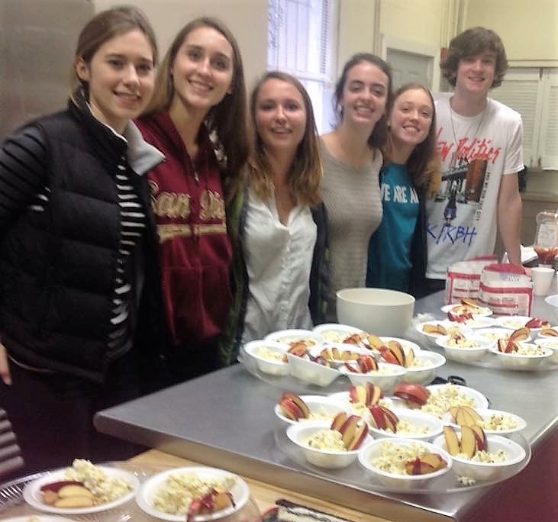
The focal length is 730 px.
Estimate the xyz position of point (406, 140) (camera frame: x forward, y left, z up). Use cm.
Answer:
(248, -43, 41)

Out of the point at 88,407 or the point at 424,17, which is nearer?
the point at 88,407

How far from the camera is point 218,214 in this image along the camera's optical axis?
75.1 inches

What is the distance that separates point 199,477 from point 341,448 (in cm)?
21

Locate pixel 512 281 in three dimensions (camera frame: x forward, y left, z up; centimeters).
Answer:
(212, -67, -6)

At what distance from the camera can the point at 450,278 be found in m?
2.21

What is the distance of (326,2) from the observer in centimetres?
445

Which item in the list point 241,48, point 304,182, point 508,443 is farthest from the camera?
point 241,48

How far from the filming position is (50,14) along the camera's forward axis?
2166mm

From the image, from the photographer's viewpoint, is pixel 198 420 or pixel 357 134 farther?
pixel 357 134

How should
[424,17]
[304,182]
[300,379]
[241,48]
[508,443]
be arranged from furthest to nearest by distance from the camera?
[424,17] > [241,48] > [304,182] > [300,379] > [508,443]

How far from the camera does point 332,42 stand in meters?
4.52

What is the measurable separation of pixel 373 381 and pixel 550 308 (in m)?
1.07

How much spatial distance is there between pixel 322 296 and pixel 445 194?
2.81 feet

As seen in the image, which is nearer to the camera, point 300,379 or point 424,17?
point 300,379

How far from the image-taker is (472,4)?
19.2 feet

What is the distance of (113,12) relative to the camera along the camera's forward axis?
166 centimetres

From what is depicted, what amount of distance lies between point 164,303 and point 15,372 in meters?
0.39

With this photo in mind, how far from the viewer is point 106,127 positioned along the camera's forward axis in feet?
5.27

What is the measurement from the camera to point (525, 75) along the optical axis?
5730 millimetres

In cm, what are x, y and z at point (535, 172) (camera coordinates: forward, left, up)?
(587, -206, 71)

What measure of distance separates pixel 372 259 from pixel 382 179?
27 cm

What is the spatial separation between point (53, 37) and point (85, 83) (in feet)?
1.95
